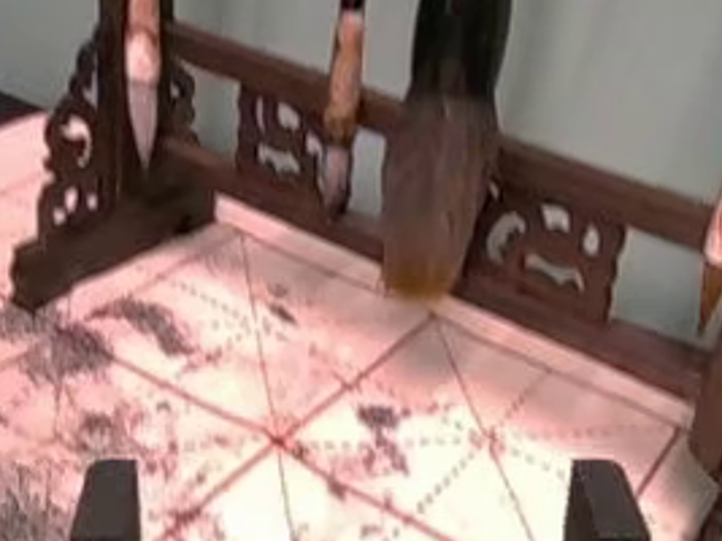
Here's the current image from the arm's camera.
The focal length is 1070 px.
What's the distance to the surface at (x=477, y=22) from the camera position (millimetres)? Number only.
283
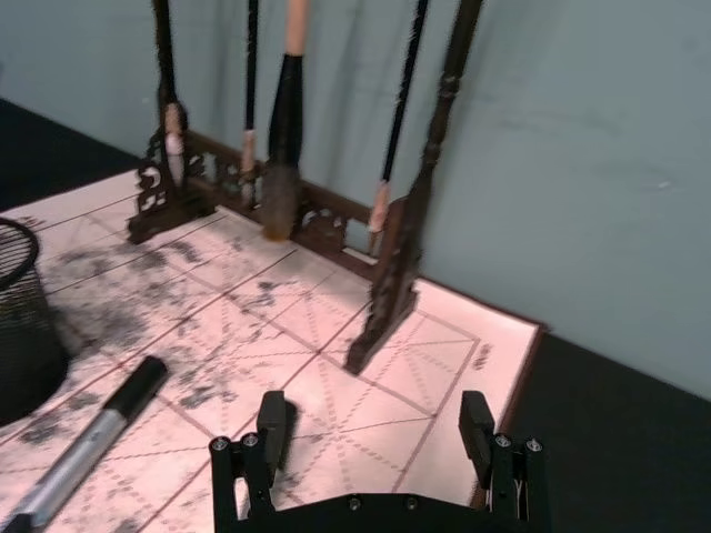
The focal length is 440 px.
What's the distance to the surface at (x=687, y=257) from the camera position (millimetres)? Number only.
336
